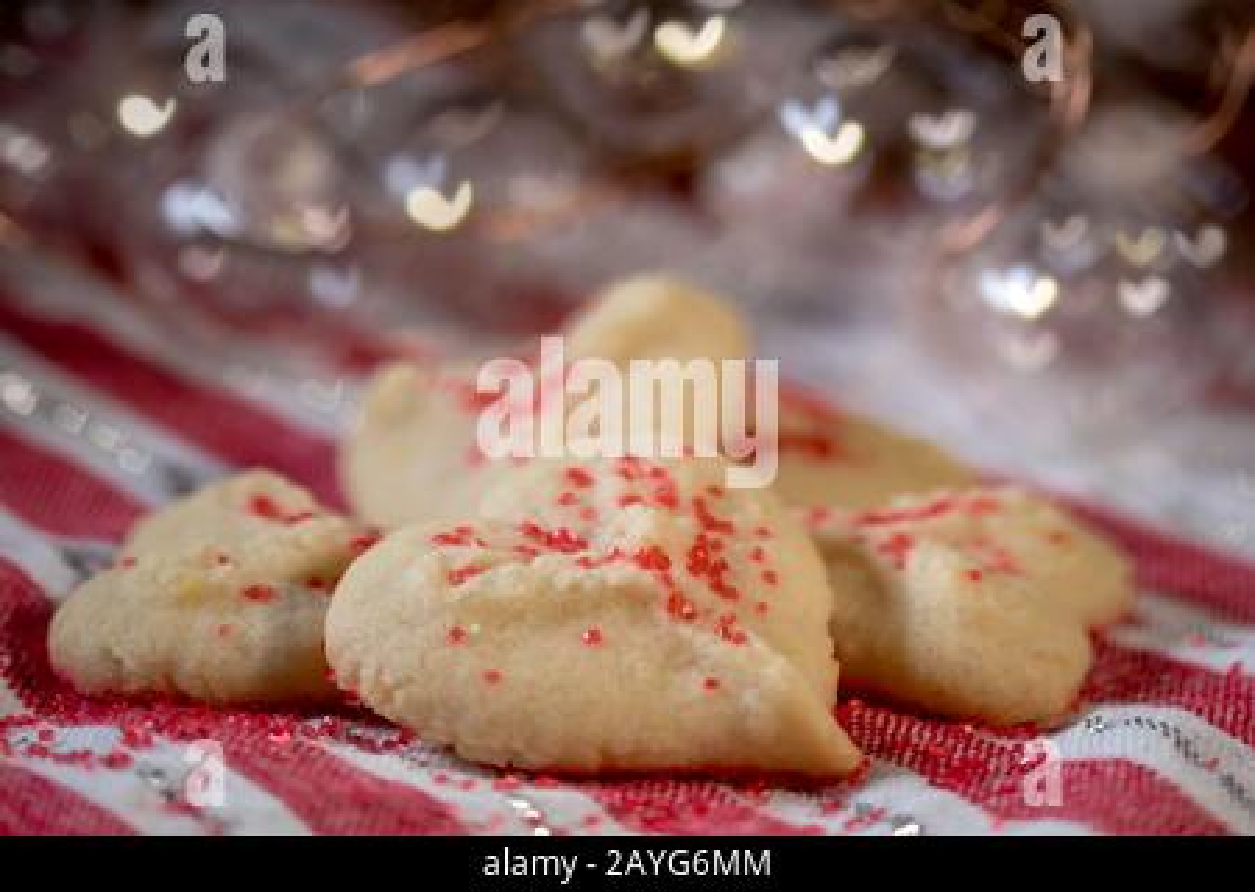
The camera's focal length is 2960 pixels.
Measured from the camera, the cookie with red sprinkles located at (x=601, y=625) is 261 mm away.
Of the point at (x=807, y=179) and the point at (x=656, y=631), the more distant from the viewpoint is the point at (x=807, y=179).
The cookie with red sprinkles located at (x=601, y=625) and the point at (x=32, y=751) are 51 mm apart.
